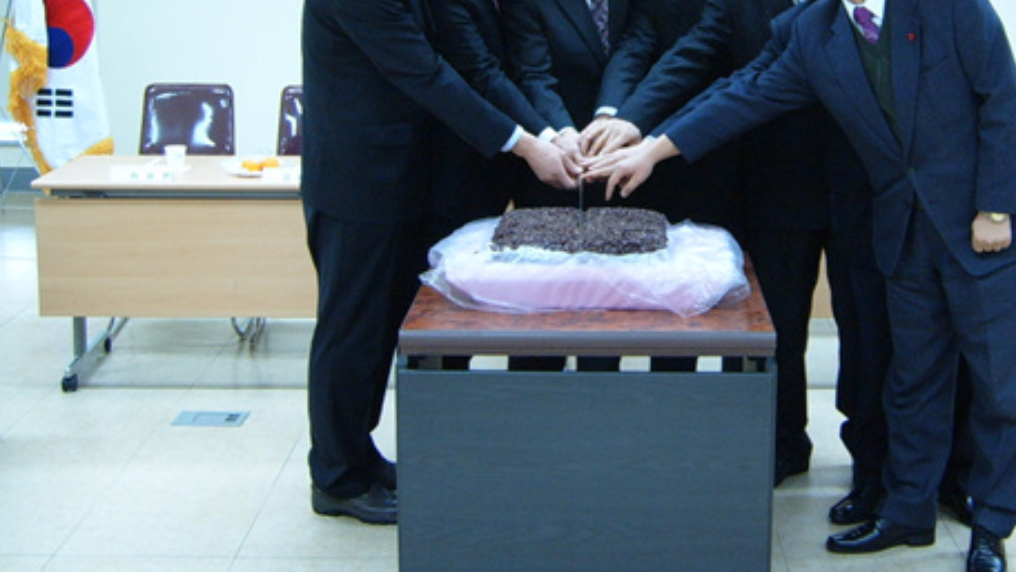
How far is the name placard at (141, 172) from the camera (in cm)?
489.6
